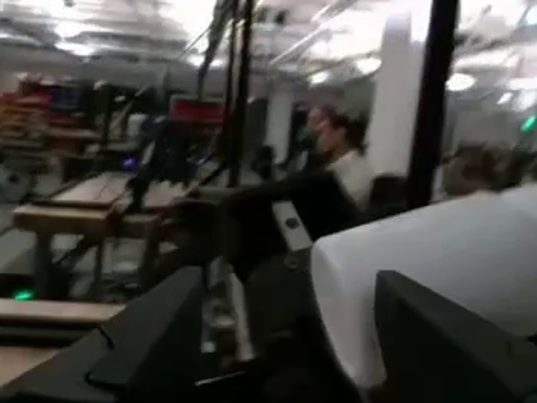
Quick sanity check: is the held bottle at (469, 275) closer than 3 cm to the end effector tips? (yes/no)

No.

